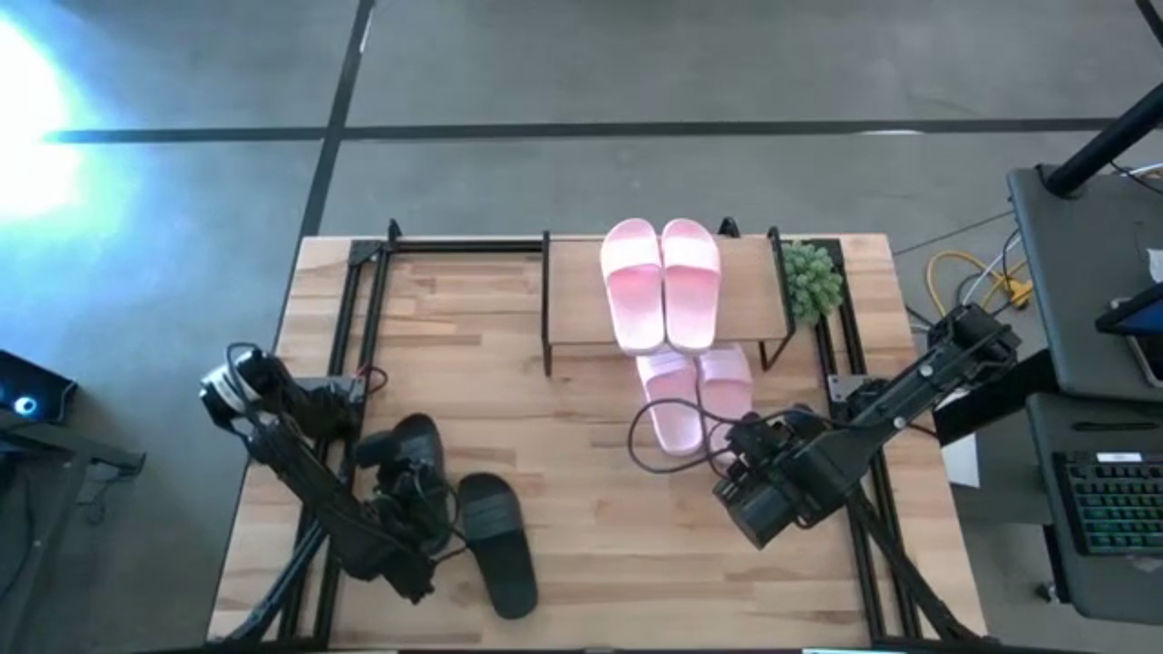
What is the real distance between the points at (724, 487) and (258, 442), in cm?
58.0
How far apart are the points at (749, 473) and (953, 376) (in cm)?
29.7
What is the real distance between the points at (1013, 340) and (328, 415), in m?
0.92
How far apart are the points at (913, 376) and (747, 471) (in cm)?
26.8
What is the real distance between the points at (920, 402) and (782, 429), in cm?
22.0
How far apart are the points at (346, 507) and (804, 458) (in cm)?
52.9
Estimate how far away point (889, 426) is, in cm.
63.1
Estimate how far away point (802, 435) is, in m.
0.81
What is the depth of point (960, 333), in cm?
67.6
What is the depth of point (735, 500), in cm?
79.4
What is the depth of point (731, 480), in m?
0.80
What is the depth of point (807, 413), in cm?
81.3
